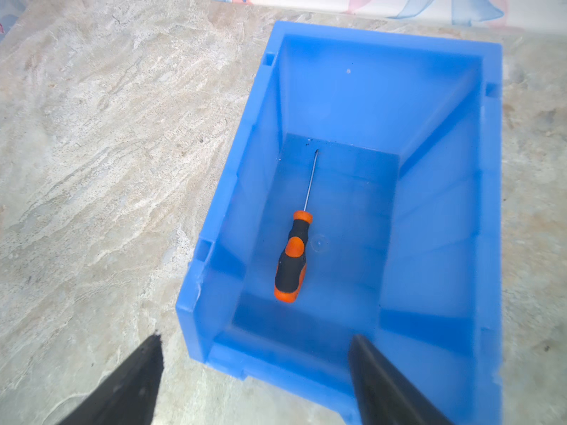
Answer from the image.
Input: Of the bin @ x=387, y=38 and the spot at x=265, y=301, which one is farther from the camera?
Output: the spot at x=265, y=301
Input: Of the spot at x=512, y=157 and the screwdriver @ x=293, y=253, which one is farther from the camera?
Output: the spot at x=512, y=157
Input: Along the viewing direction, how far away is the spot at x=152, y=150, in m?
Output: roughly 0.288 m
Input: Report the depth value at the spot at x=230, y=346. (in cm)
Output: roughly 17.4 cm
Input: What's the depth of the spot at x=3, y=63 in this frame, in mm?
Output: roughly 345 mm
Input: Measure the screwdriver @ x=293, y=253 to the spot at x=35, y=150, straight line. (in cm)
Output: roughly 37.2 cm
